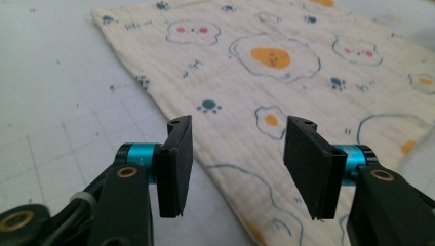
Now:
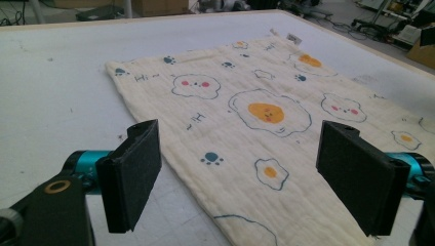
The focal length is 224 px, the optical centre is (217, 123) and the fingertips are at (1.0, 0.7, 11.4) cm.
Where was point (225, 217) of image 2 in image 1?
[218, 167]
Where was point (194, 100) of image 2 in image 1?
[191, 47]
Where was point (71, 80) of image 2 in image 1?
[56, 31]
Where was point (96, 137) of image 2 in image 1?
[87, 89]
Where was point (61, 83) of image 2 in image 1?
[45, 35]
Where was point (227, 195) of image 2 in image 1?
[223, 144]
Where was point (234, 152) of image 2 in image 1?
[233, 99]
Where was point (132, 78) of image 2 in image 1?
[122, 26]
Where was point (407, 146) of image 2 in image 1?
[426, 89]
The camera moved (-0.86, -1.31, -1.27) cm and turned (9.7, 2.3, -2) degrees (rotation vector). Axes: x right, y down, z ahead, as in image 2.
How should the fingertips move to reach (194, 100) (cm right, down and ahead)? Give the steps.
Same point in image 1: (191, 47)
Lens distortion: small
Corrected for the turn = (191, 47) rotated by (-9.7, -2.3, 2) degrees = (185, 86)
Shift in y = 86 - 100 = -14 px
Pixels from centre = 86 - 123 = -37 px
Depth = (focal length · move down - pixels from centre · move ahead) / shift = (224 · (-1.31) - (-37) · (-1.27)) / (-14) = (-293.44 - 46.99) / (-14) = -340.43 / (-14) = 24.3 cm
Right of the camera = (x - centre x) · depth / focal length = (194 - 217) · 24.3 / 224 = -2.5 cm
Down from the camera = (y - centre y) · depth / focal length = (100 - 123) · 24.3 / 224 = -2.5 cm
From the fingertips = (right, down, depth) - fingertips = (-2.5, -2.5, 24.3) - (1.0, 0.7, 11.4) = (-3.5, -3.2, 12.9) cm
If I closed now, would that point be between the fingertips? no
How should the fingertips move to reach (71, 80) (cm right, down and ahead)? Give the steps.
Same point in image 1: (56, 31)
Lens distortion: small
Corrected for the turn = (56, 31) rotated by (-9.7, -2.3, 2) degrees = (54, 65)
Shift in x = 54 - 71 = -17 px
Pixels from centre = 54 - 217 = -163 px
Depth = (focal length · move right - pixels from centre · move ahead) / shift = (224 · (-0.86) - (-163) · (-1.27)) / (-17) = (-192.64 - 207.01) / (-17) = -399.65 / (-17) = 23.5 cm
Right of the camera ≈ -15.6 cm
Down from the camera ≈ -4.5 cm
From the fingertips = (right, down, depth) - fingertips = (-15.6, -4.5, 23.5) - (1.0, 0.7, 11.4) = (-16.6, -5.2, 12.1) cm
If I closed now, would that point be between the fingertips? no
